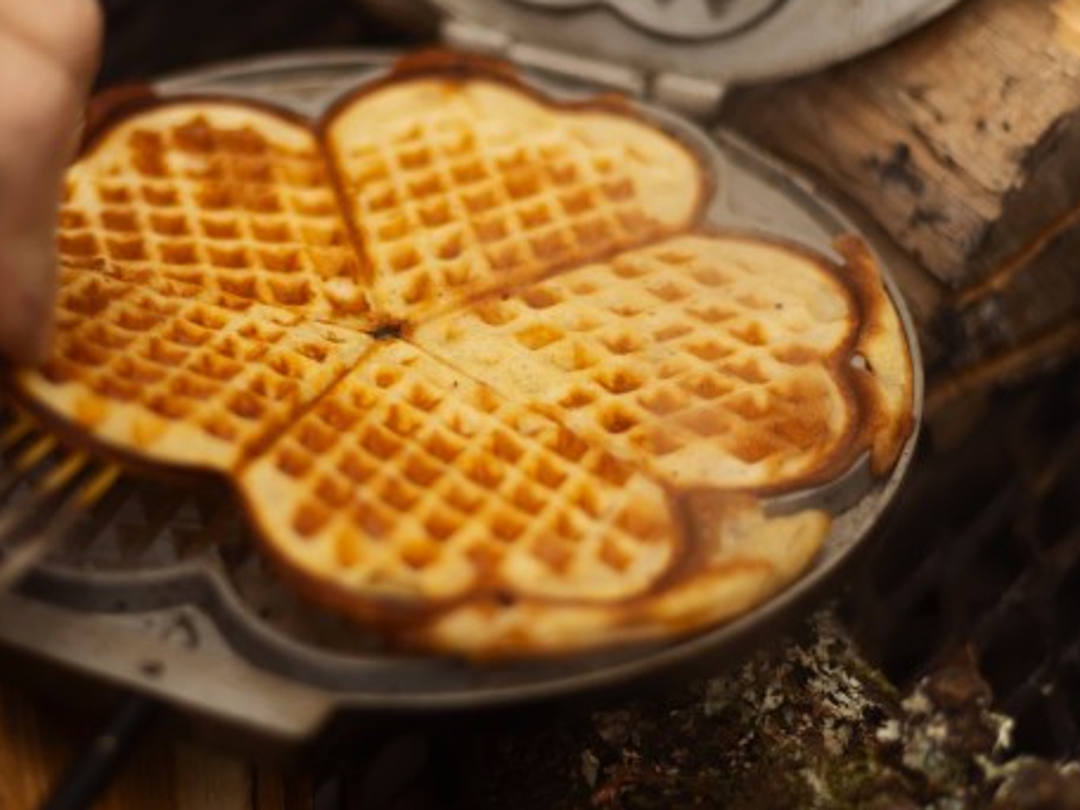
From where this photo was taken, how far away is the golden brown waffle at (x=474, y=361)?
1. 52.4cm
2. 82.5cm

1

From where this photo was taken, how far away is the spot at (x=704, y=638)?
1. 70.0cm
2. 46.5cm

2

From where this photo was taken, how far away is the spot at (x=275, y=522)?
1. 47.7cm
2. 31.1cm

1

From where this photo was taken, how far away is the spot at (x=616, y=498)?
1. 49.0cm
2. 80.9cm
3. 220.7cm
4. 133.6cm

1

